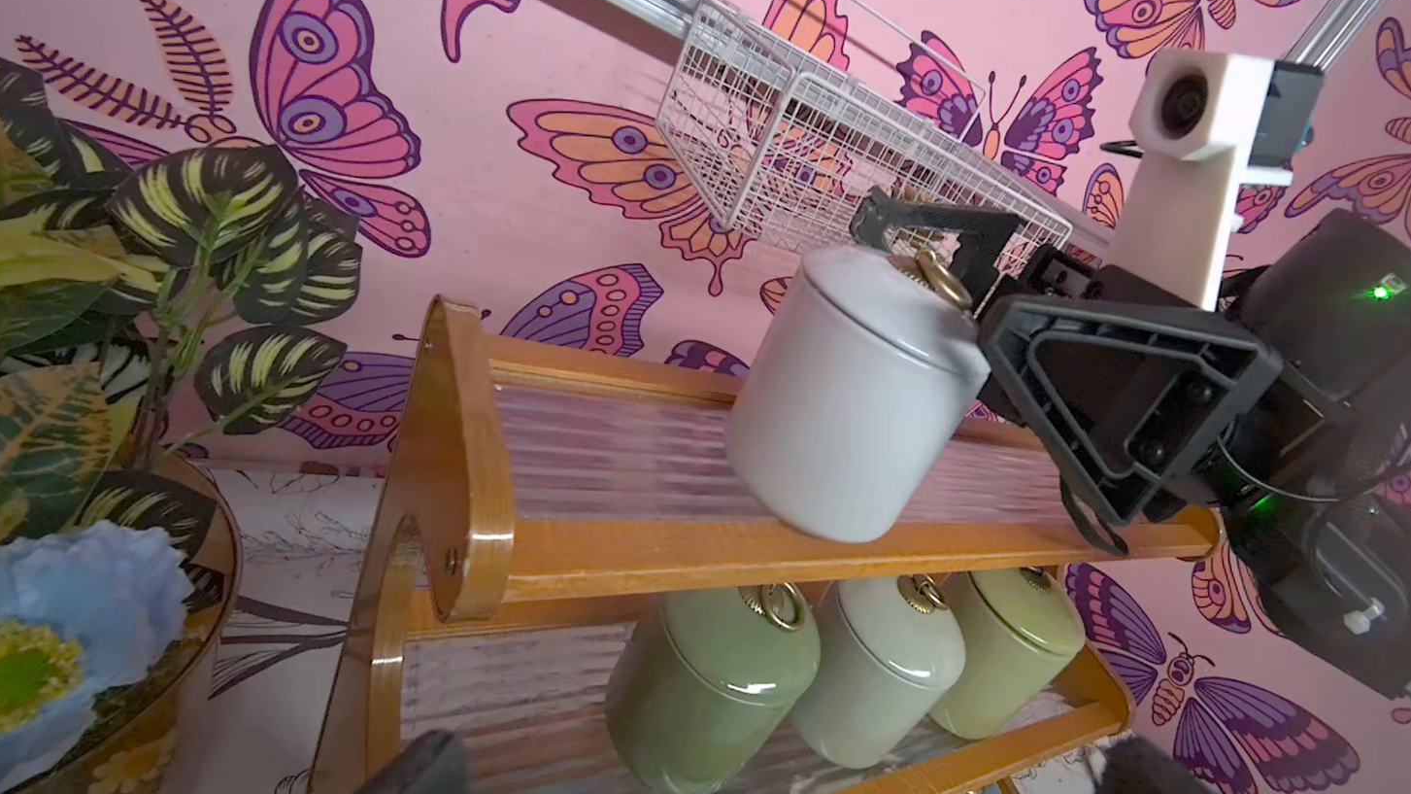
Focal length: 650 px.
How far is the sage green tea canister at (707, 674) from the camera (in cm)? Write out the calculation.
Real size ≈ 6.8 cm
Edge pixels: (640, 621), (773, 728)
Size in pixels = sqrt((773 - 640)^2 + (728 - 621)^2) = 171 px
Distance from the camera = focal length * real size / size in pixels = 650 * 6.8 / 171 = 25.8 cm
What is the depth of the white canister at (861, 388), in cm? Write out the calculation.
Real size ≈ 7.0 cm
Edge pixels: (762, 340), (952, 433)
Size in pixels = sqrt((952 - 762)^2 + (433 - 340)^2) = 212 px
Distance from the camera = focal length * real size / size in pixels = 650 * 7.0 / 212 = 21.5 cm
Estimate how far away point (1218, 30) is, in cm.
67.2
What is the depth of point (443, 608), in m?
0.16
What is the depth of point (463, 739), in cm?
31.4
